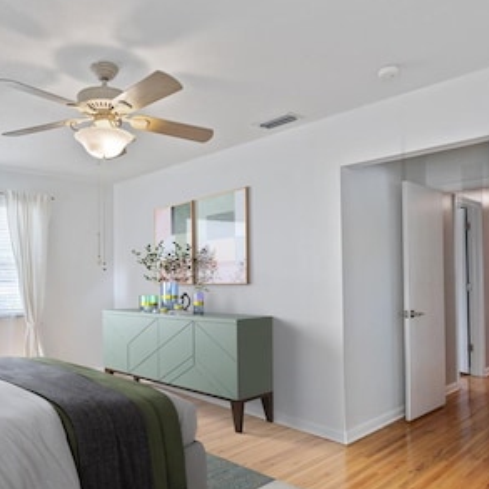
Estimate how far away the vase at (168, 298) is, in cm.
464.5
